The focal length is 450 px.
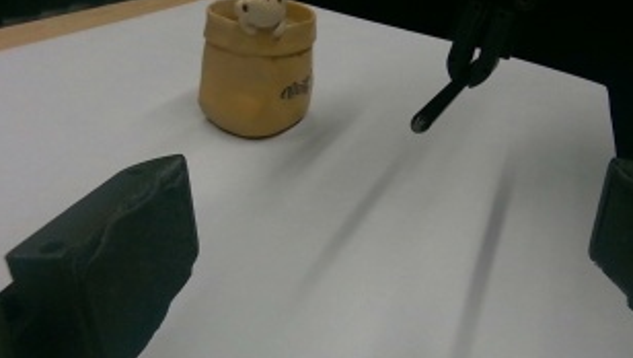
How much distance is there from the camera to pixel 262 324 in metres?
0.199

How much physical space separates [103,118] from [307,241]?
0.184 meters

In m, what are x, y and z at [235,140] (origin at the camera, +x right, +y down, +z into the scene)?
(-0.056, -0.026, 0.321)

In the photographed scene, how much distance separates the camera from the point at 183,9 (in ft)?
1.805

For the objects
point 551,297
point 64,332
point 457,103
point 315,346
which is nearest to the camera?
point 64,332

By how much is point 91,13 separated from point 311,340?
516mm

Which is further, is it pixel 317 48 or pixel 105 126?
pixel 317 48

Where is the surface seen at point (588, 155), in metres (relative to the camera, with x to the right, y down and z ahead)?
(0.228, -0.020, 0.352)

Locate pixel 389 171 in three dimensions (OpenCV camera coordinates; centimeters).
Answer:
(5.1, -0.5, 30.6)

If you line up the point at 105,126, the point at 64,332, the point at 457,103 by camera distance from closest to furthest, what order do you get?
the point at 64,332 < the point at 105,126 < the point at 457,103

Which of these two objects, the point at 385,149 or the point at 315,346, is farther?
the point at 385,149

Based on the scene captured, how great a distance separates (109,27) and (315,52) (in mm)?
206

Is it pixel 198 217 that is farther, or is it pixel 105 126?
pixel 105 126

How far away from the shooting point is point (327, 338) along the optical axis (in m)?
0.195

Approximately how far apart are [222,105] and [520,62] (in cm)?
38.6

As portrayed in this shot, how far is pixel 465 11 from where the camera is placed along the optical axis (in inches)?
8.43

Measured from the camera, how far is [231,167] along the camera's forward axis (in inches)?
11.60

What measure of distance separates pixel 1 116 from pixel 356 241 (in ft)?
0.832

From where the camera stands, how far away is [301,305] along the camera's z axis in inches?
8.21

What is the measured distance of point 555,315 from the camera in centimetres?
21.2

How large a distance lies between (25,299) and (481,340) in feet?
0.610

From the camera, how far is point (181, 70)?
408 millimetres

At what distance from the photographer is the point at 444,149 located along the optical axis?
33.9 centimetres
